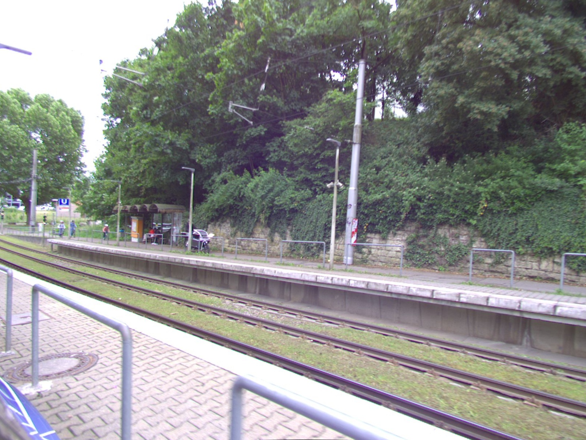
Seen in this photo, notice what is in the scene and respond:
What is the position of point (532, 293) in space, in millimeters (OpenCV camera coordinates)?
(5446, 1625, 8094)

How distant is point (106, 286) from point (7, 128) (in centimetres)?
5307

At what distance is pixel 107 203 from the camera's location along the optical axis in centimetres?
3362

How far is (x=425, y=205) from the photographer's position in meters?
12.2

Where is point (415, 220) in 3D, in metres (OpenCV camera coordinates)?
(4.33, 0.03, 12.75)

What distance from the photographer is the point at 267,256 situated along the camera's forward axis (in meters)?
17.7

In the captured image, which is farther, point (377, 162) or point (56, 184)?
point (56, 184)

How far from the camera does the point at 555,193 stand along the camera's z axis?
32.5 ft

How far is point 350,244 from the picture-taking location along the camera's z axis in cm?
1329

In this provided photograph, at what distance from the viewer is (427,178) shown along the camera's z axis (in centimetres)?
1288

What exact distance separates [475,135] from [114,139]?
3050 centimetres

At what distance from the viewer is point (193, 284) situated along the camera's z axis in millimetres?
16638

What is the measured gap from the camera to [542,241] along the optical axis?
9861 millimetres

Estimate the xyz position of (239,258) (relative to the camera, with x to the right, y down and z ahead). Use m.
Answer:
(-2.51, 1.76, 17.50)

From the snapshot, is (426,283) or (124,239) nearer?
(426,283)

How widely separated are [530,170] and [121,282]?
656 inches

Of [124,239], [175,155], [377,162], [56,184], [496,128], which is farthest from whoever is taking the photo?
[56,184]

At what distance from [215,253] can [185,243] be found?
1.85m

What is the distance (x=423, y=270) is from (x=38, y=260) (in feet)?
87.1

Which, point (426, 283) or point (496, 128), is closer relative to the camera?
point (426, 283)

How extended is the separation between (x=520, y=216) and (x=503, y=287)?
2484mm

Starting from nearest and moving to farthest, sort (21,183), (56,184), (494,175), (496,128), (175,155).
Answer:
(496,128)
(494,175)
(175,155)
(21,183)
(56,184)

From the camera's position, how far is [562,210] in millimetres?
9679
